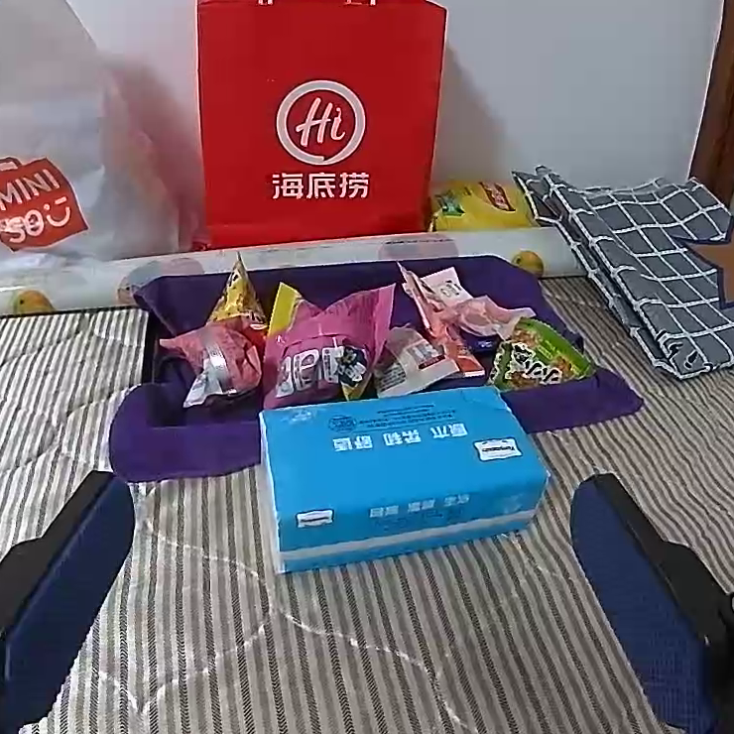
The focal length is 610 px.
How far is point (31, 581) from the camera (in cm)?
7.4
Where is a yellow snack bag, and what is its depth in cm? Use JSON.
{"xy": [470, 204], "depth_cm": 67.2}
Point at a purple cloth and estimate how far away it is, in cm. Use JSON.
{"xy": [156, 437], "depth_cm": 36.6}
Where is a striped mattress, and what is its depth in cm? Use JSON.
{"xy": [426, 728], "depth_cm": 24.5}
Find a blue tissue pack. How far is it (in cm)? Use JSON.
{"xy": [404, 473], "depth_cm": 31.9}
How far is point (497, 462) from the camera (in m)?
0.33
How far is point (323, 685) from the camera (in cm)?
26.5
